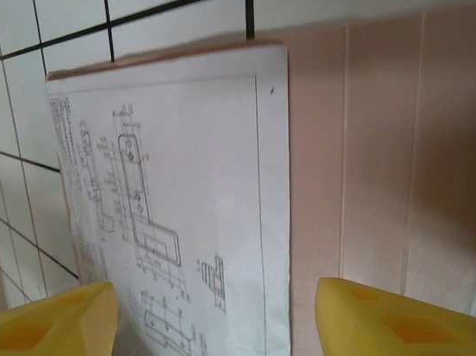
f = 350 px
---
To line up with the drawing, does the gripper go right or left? Left.
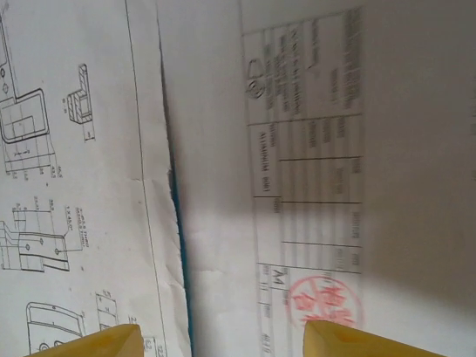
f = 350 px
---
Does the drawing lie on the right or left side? Left.
